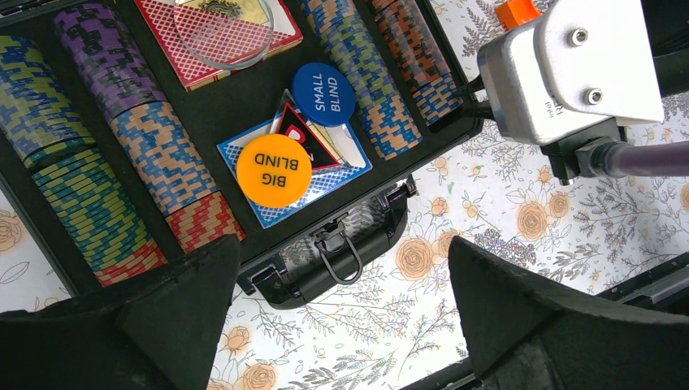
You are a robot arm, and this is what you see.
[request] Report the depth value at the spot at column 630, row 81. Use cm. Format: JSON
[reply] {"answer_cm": 11.4}
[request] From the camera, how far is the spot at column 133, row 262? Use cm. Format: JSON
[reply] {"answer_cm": 21.1}
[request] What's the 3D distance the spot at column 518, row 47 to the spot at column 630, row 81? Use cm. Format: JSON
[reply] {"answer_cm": 3.8}
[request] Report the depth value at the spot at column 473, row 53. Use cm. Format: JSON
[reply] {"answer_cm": 36.5}
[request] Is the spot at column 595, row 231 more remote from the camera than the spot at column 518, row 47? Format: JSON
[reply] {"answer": true}
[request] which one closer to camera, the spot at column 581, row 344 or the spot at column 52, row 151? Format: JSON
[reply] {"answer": "spot at column 581, row 344"}
